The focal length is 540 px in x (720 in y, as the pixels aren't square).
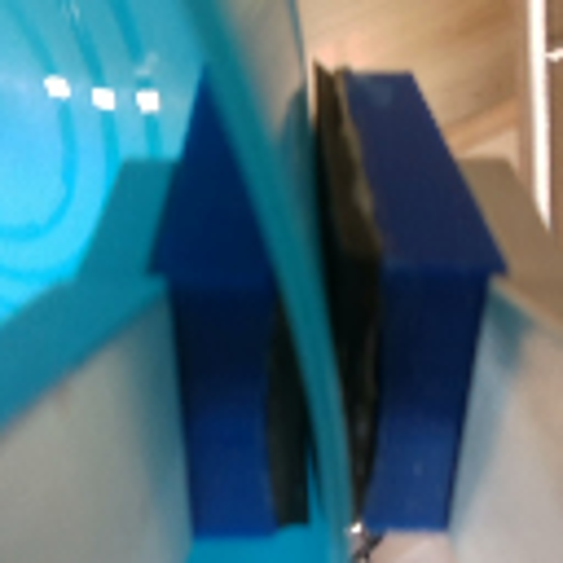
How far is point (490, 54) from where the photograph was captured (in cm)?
60.3

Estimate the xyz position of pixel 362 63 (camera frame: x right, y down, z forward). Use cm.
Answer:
(8.6, -17.4, 58.5)

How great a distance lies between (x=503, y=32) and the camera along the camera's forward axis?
59.6 cm

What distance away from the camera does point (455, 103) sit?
0.618 meters

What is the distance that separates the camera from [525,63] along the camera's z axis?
0.613 meters

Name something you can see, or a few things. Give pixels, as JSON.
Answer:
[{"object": "bowl", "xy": [90, 200]}]

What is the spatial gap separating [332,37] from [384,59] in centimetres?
6.2

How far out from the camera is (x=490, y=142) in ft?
2.109

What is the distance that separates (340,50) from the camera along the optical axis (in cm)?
57.6

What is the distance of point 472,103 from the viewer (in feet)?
2.038

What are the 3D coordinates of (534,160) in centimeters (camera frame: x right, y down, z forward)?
(29.7, -10.6, 64.7)

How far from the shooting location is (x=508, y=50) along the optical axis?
60.4 centimetres
